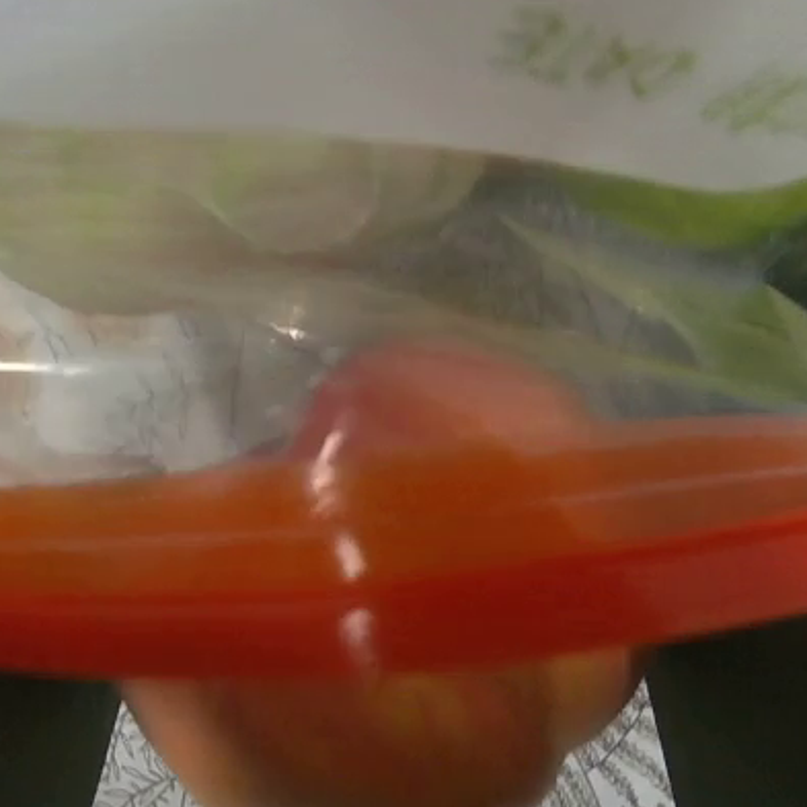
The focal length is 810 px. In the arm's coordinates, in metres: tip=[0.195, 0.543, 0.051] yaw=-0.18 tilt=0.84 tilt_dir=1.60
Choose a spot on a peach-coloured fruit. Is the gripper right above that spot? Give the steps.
Peach-coloured fruit: at (393, 752)
Going straight down, the gripper lands at: (413, 471)
Error right in the picture ≈ 0.014 m, ignoring height (the point only appears left of the landing spot because of the viewpoint)
Error up in the picture ≈ -0.022 m
Picture right, in the arm's axes = (cos(yaw), sin(yaw)) = (cos(-0.18), sin(-0.18)) = (0.984, -0.179)
Picture up, in the arm's axes = (-sin(yaw), cos(yaw)) = (0.179, 0.984)
Move = error right * picture right + error up * picture up = 0.014 * (0.984, -0.179) + (-0.022) * (0.179, 0.984) = (0.010, -0.024) m
New position = tip + move = (0.195, 0.543) + (0.010, -0.024) = (0.205, 0.519) m
Length of the move = sqrt(0.010^2 + (-0.024)^2) = 0.026 m
Lined up (within 0.02 m)? 0.026 >= 0.02, so no
